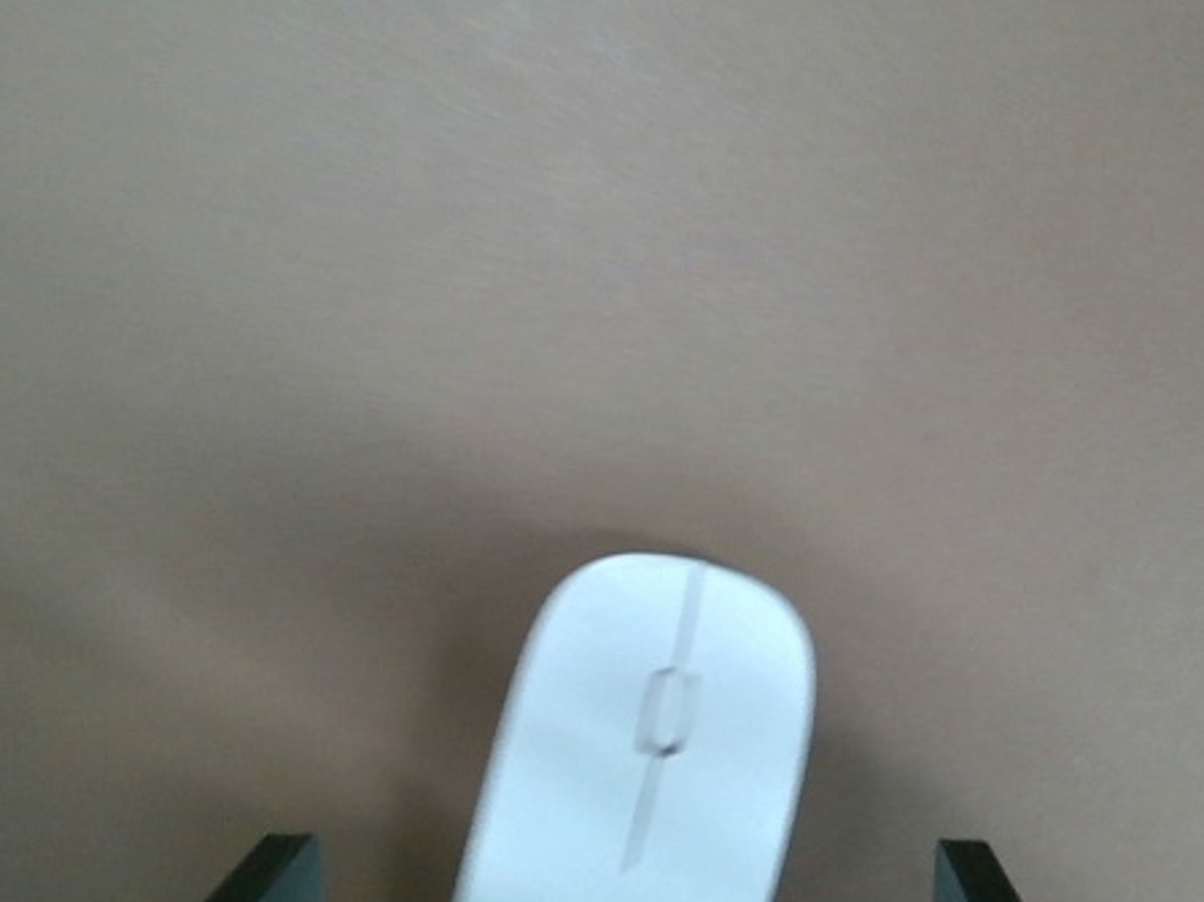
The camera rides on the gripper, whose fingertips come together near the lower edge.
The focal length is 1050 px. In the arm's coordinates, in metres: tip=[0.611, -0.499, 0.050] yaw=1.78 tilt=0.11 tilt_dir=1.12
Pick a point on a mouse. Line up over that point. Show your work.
Mouse: at (634, 860)
Spot straight below the gripper: (624, 754)
Error right in the image ≈ 0.002 m
Error up in the image ≈ -0.021 m
Image right, in the arm's axes = (cos(yaw), sin(yaw)) = (cos(1.78), sin(1.78)) = (-0.208, 0.978)
Image up, in the arm's axes = (-sin(yaw), cos(yaw)) = (-0.978, -0.208)
Move = error right · image right + error up · image up = 0.002 · (-0.208, 0.978) + (-0.021) · (-0.978, -0.208) = (0.020, 0.006) m
Goal = tip + move = (0.611, -0.499) + (0.020, 0.006) = (0.631, -0.493) m
Distance to move = √(0.020² + 0.006²) = 0.021 m
Already lined up (within 0.02 m)? 0.021 ≥ 0.02, so no
